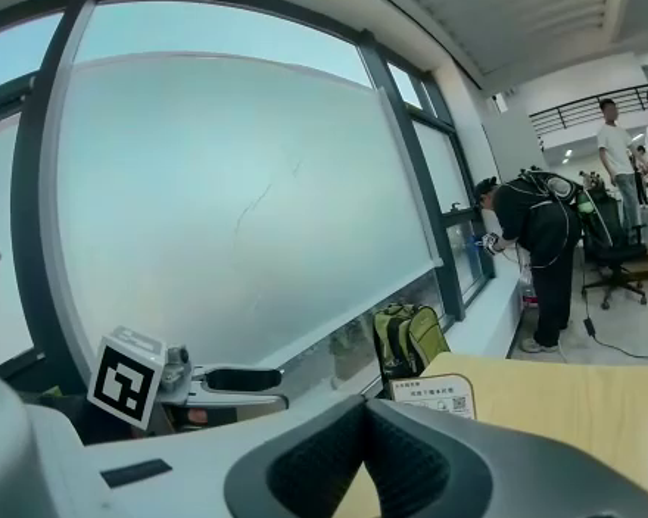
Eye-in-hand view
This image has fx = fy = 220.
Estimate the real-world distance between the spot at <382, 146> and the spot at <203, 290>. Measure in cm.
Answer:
They're about 116.8 cm apart.
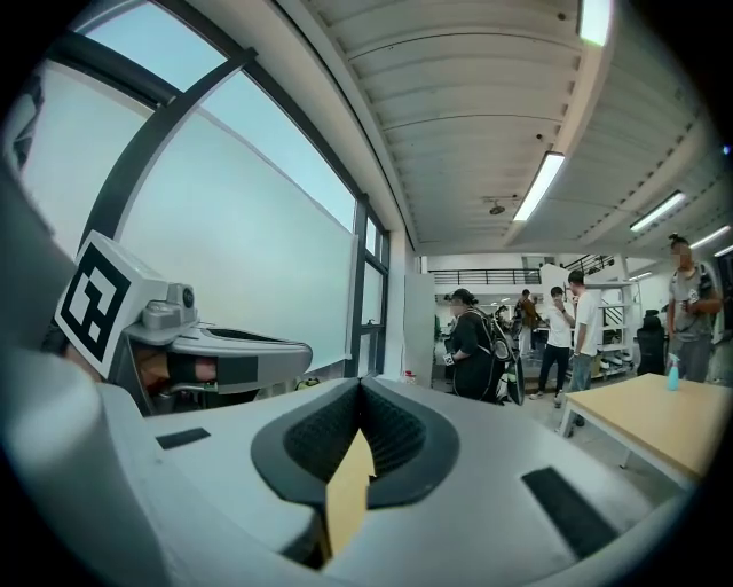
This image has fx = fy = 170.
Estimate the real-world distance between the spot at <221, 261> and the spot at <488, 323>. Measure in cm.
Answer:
They're about 190.6 cm apart.
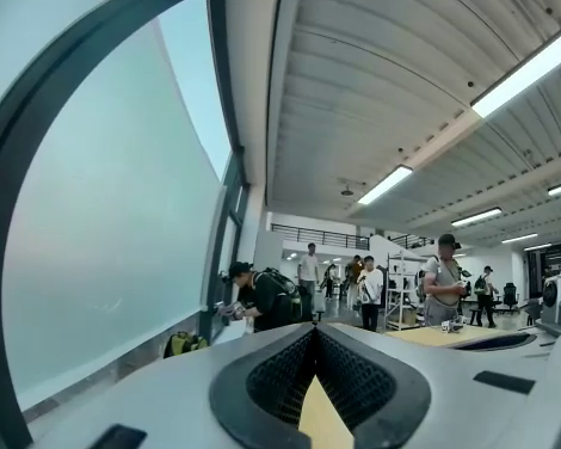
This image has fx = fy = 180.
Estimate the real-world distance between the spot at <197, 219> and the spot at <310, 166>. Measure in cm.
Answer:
They're about 193.0 cm apart.
